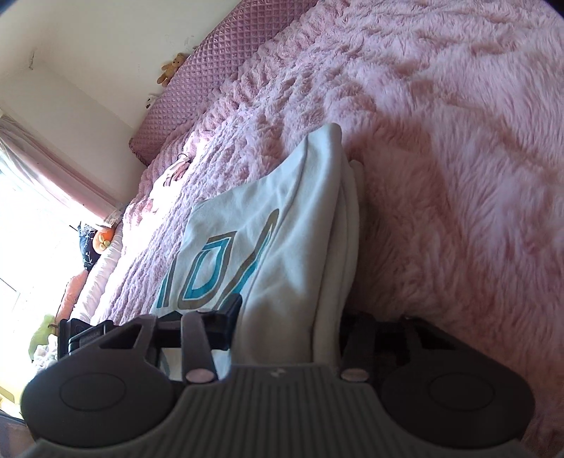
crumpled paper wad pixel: Not in frame.
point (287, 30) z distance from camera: 1.20 m.
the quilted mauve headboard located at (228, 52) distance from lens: 1.44 m.
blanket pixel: (458, 175)
